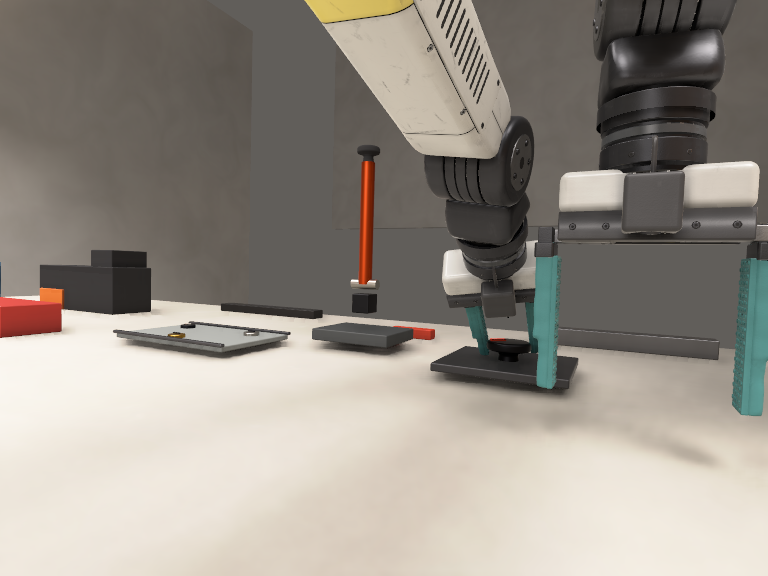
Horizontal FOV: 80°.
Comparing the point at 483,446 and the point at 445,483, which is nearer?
the point at 445,483

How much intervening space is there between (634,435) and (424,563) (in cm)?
24.4

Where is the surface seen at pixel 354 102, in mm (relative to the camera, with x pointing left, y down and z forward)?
(397, -2499, 6164)

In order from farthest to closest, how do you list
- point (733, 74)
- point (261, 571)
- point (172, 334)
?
1. point (733, 74)
2. point (172, 334)
3. point (261, 571)

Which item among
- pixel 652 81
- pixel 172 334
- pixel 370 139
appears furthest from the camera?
pixel 370 139

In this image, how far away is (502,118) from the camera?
33.9cm

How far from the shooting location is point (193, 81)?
3622 mm

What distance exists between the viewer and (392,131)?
19.440 ft

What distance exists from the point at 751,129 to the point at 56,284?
18.015ft

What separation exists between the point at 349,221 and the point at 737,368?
607.0cm

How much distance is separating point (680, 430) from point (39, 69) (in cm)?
349.3

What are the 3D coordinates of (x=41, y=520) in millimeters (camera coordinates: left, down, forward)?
(165, 112, 221)

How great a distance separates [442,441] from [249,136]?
4336 mm

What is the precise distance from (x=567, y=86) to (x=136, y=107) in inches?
166.71

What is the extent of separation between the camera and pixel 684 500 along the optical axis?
0.850 ft

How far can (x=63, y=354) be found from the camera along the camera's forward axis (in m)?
0.606

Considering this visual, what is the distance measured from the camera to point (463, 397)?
0.456 metres

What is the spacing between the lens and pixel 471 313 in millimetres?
524

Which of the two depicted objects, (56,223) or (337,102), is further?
(337,102)

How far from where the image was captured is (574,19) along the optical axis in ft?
16.178

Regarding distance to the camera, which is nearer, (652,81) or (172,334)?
(652,81)

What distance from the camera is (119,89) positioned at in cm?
309.1

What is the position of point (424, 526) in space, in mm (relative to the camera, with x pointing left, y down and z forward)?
(-20, 117, 225)
